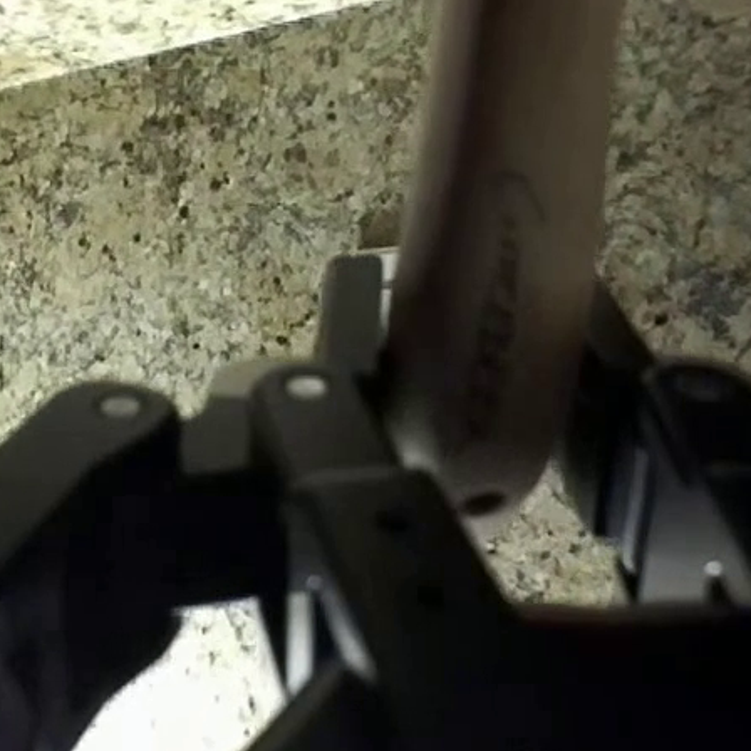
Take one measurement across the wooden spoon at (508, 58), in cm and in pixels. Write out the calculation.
Physical size ~ 2.0 cm
Edges: (434, 51), (614, 69)
Size in pixels = sqrt((614 - 434)**2 + (69 - 51)**2) = 181 px
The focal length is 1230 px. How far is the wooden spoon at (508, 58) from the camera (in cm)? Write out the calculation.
Depth = focal length * physical size / size in pixels = 1230 * 2.0 / 181 = 13.6 cm
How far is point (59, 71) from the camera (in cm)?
86.0
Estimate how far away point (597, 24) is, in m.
0.136
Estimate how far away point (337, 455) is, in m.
0.115
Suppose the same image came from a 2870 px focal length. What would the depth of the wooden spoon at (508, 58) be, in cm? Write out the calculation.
Depth = focal length * physical size / size in pixels = 2870 * 2.0 / 181 = 31.7 cm
